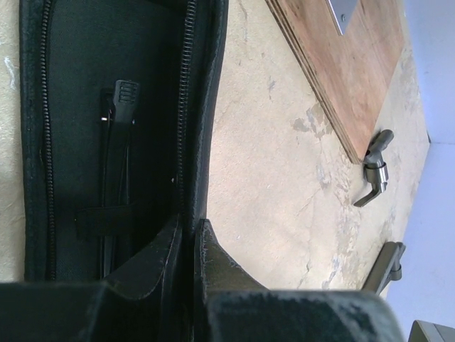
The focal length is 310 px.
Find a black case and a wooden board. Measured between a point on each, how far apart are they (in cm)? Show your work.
Black case: pixel (115, 170), depth ≈ 17.9 cm
Wooden board: pixel (348, 62), depth ≈ 34.3 cm
Difference in the image plane ≈ 24.6 cm
Depth difference = 34.3 - 17.9 = 16.4 cm
Total distance = sqrt(difference in the image plane^2 + depth difference^2) = sqrt(24.6^2 + 16.4^2) = 29.6 cm
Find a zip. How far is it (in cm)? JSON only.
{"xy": [50, 256], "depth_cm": 16.0}
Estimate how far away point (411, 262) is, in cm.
69.5
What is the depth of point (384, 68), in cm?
42.4
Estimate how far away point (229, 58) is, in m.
0.229
